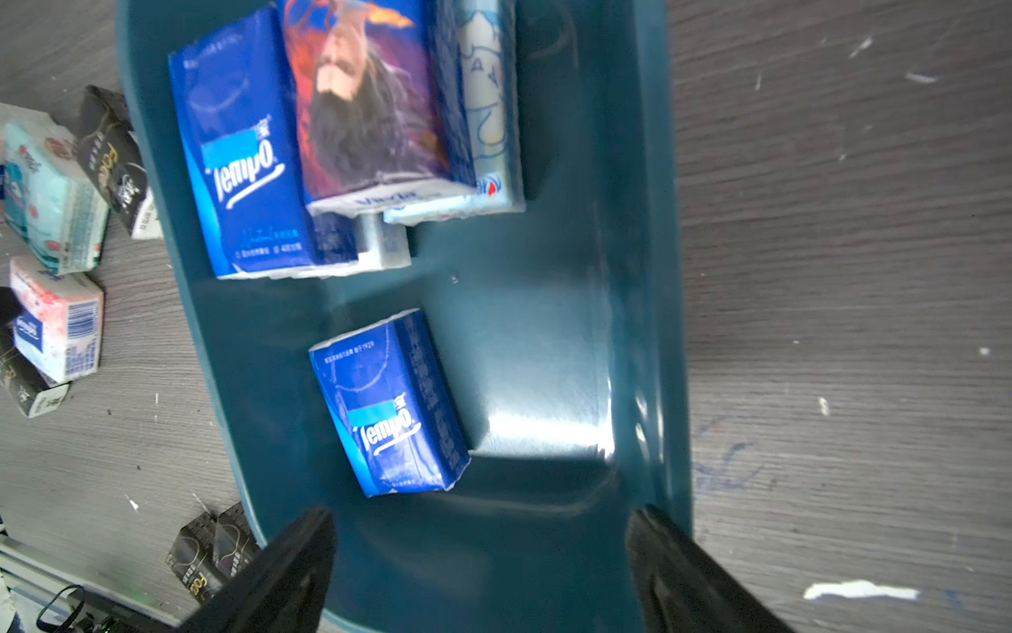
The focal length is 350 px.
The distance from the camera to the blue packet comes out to 6.0 in.
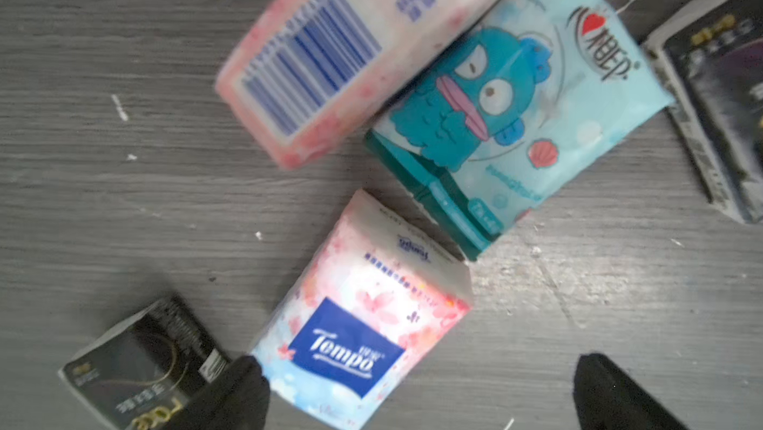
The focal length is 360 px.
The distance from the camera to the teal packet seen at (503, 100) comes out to 3.9 in.
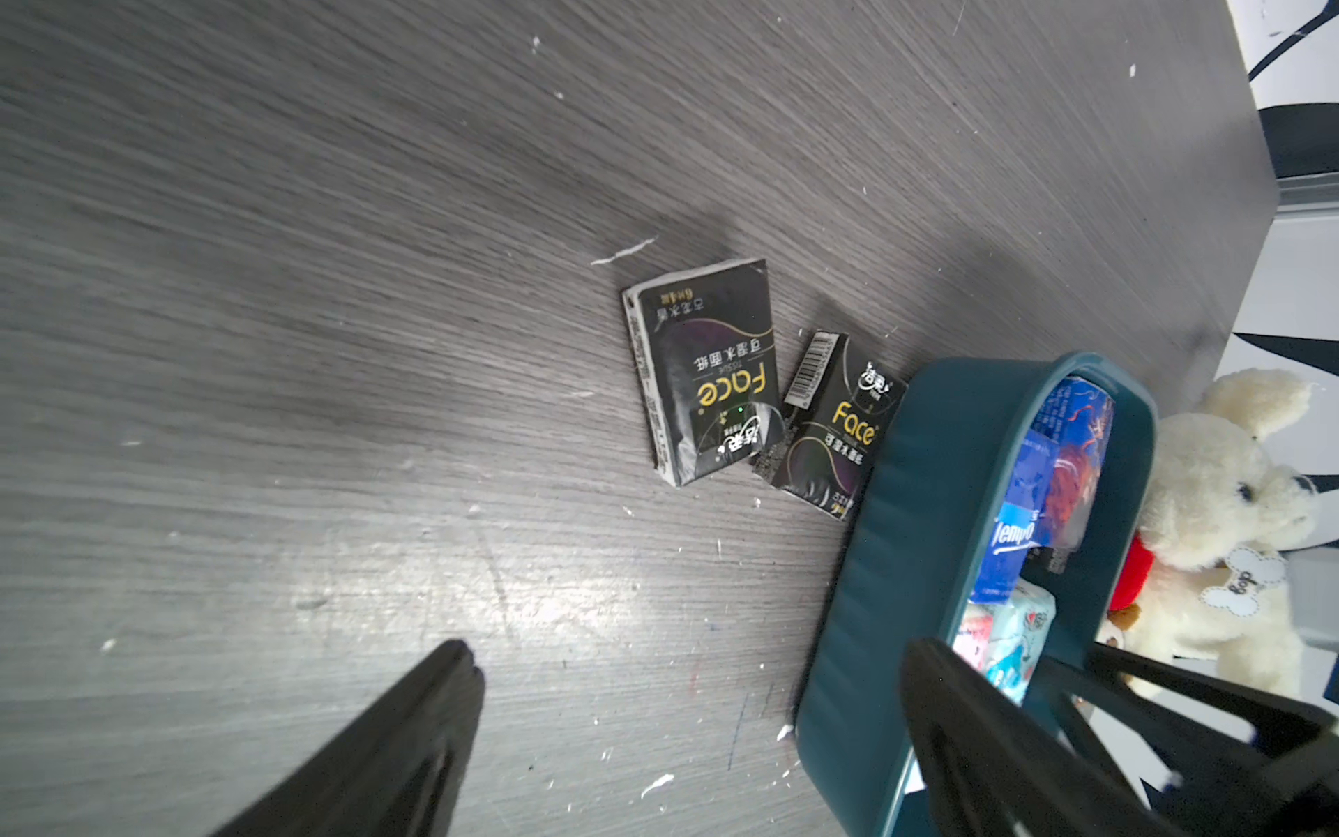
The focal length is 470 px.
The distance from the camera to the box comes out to 7.8 in.
